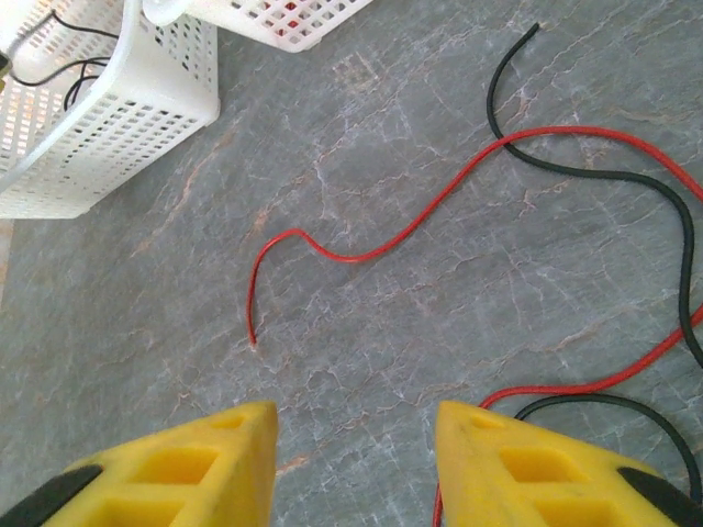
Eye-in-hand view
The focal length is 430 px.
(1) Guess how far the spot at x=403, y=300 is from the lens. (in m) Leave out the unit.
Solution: 0.238
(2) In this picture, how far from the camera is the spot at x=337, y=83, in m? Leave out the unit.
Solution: 0.305
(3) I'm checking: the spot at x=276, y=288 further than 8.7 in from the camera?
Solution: yes
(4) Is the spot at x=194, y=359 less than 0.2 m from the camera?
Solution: no
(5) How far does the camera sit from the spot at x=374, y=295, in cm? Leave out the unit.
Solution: 25.0
